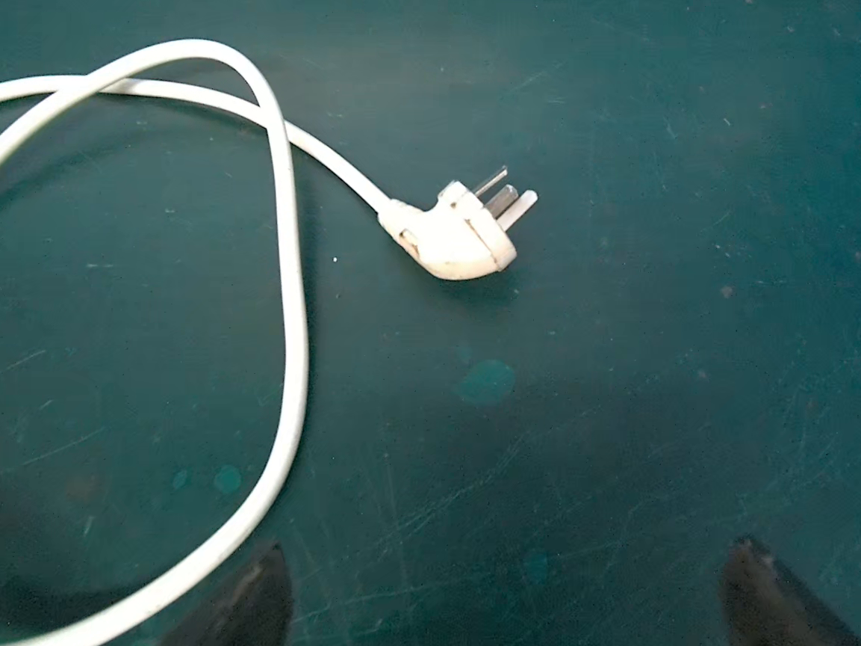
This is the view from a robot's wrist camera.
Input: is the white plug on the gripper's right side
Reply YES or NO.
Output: NO
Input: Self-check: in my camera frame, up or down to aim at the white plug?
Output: up
